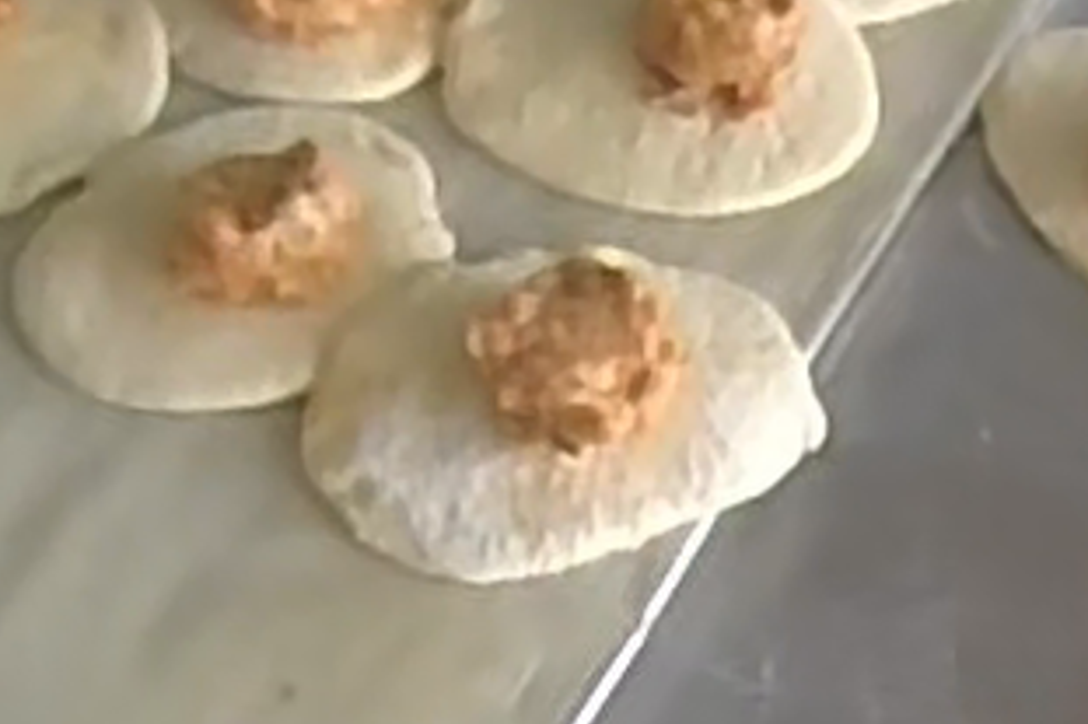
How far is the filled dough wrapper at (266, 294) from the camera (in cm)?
56.1
